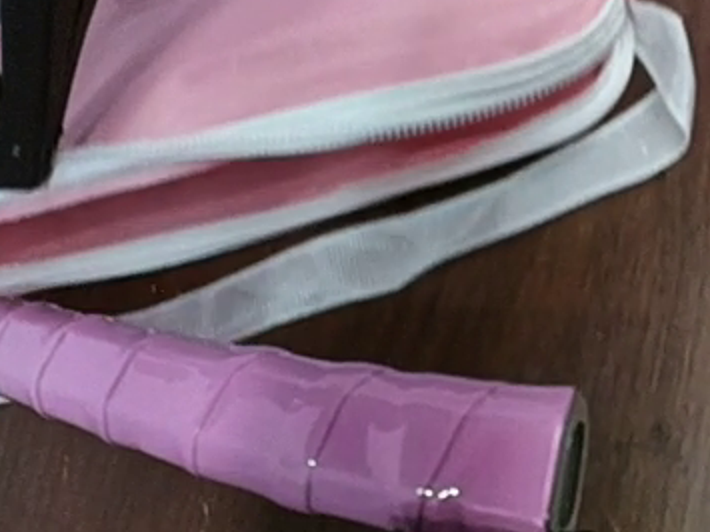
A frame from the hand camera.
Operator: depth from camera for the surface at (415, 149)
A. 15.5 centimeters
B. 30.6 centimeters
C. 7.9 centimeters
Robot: A
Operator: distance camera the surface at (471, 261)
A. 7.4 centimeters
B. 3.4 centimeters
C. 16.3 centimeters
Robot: C
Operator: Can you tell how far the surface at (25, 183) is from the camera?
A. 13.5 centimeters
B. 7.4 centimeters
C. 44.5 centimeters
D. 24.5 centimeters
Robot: A
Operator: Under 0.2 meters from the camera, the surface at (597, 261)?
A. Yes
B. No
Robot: A
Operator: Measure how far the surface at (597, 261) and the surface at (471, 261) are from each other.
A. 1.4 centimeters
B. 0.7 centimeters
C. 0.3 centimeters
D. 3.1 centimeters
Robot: D
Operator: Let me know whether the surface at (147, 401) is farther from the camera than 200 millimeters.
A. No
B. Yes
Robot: A
